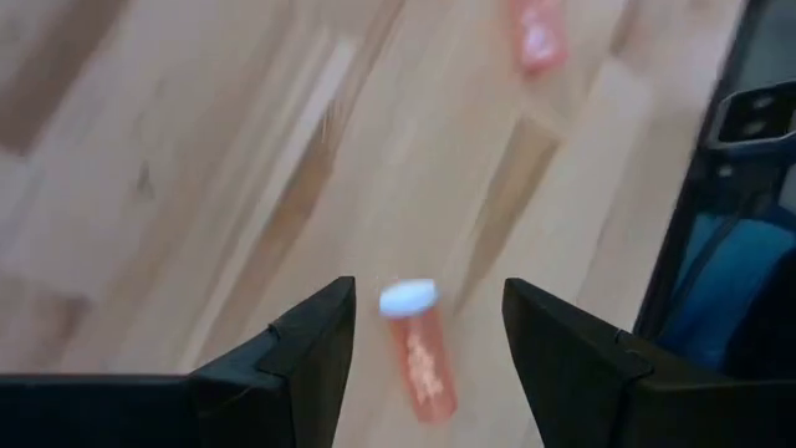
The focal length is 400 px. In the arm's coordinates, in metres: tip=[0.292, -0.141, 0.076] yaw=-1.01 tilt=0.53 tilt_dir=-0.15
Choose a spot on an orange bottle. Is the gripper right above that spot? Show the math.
Orange bottle: at (407, 304)
Where the gripper would land: (355, 274)
Gap right in the image ≈ 0.024 m
Gap up in the image ≈ -0.015 m
Image right, in the arm's axes = (cos(yaw), sin(yaw)) = (cos(-1.01), sin(-1.01)) = (0.532, -0.847)
Image up, in the arm's axes = (-sin(yaw), cos(yaw)) = (0.847, 0.532)
Move = gap right × image right + gap up × image up = 0.024 × (0.532, -0.847) + (-0.015) × (0.847, 0.532) = (0.000, -0.028) m
Target = tip + move = (0.292, -0.141) + (0.000, -0.028) = (0.292, -0.169) m
Length of the move = √(0.000² + (-0.028)²) = 0.028 m
Lined up (within 0.02 m)? 0.028 ≥ 0.02, so no
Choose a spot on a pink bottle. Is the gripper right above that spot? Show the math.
Pink bottle: at (542, 42)
Where the gripper would land: (355, 274)
Gap right in the image ≈ 0.108 m
Gap up in the image ≈ 0.131 m
Image right, in the arm's axes = (cos(yaw), sin(yaw)) = (cos(-1.01), sin(-1.01)) = (0.532, -0.847)
Image up, in the arm's axes = (-sin(yaw), cos(yaw)) = (0.847, 0.532)
Move = gap right × image right + gap up × image up = 0.108 × (0.532, -0.847) + 0.131 × (0.847, 0.532) = (0.168, -0.022) m
Target = tip + move = (0.292, -0.141) + (0.168, -0.022) = (0.460, -0.163) m
Length of the move = √(0.168² + (-0.022)²) = 0.169 m
Lined up (within 0.02 m)? 0.169 ≥ 0.02, so no
